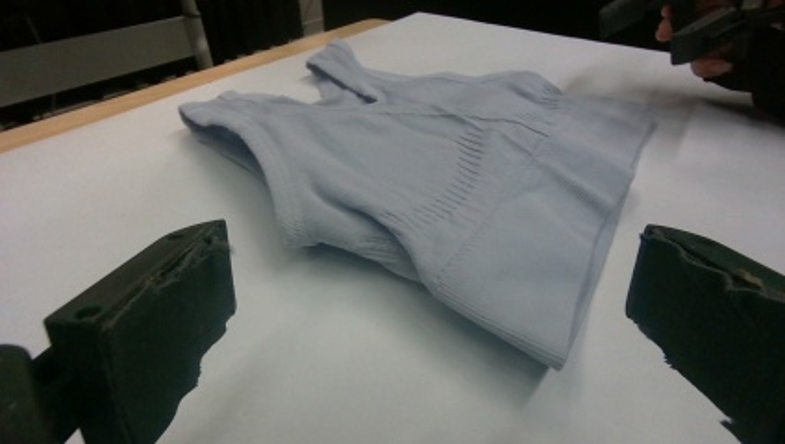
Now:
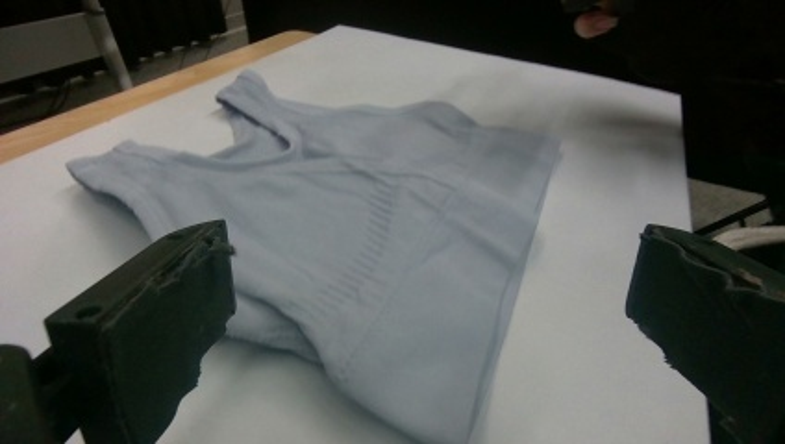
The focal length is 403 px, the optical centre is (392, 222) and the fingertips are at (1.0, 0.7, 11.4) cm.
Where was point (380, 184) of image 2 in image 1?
[470, 127]
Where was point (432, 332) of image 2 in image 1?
[525, 258]
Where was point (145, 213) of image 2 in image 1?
[250, 136]
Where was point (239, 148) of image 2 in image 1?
[328, 102]
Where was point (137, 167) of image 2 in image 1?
[242, 104]
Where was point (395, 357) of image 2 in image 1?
[489, 273]
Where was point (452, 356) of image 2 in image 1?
[546, 281]
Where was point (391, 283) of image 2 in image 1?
[484, 211]
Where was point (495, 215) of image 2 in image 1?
[589, 163]
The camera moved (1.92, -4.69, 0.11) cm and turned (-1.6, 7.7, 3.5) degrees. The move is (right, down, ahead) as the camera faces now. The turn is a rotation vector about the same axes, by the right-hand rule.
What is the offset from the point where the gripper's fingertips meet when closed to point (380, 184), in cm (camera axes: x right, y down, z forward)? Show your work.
Match in image 1: (470, 127)
Lens distortion: small
Corrected for the turn = (470, 127) rotated by (1.6, -7.7, -3.5) degrees = (409, 114)
Shift in y = 114 − 184 = -70 px
Pixels from centre = 114 − 222 = -108 px
Depth = (focal length × move down − pixels from centre × move ahead) / shift = (403 × (-4.69) − (-108) × 0.11) / (-70) = (-1890.07 − (-11.88)) / (-70) = -1878.19 / (-70) = 26.8 cm
Right of the camera = (x − centre x) × depth / focal length = (380 − 392) × 26.8 / 403 = -0.8 cm
Down from the camera = (y − centre y) × depth / focal length = (184 − 222) × 26.8 / 403 = -2.5 cm
From the fingertips = (right, down, depth) − fingertips = (-0.8, -2.5, 26.8) − (1.0, 0.7, 11.4) = (-1.8, -3.2, 15.4) cm
Would closing now pinch that exact spot? no
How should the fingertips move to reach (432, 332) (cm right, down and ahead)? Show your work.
Match in image 1: (525, 258)
Lens distortion: small
Corrected for the turn = (525, 258) rotated by (1.6, -7.7, -3.5) degrees = (469, 239)
Shift in y = 239 − 332 = -93 px
Pixels from centre = 239 − 222 = 17 px
Depth = (focal length × move down − pixels from centre × move ahead) / shift = (403 × (-4.69) − 17 × 0.11) / (-93) = (-1890.07 − 1.87) / (-93) = -1891.94 / (-93) = 20.3 cm
Right of the camera = (x − centre x) × depth / focal length = (432 − 392) × 20.3 / 403 = 2.0 cm
Down from the camera = (y − centre y) × depth / focal length = (332 − 222) × 20.3 / 403 = 5.5 cm
From the fingertips = (right, down, depth) − fingertips = (2.0, 5.5, 20.3) − (1.0, 0.7, 11.4) = (1.0, 4.8, 8.9) cm
Would closing now pinch that exact spot? no
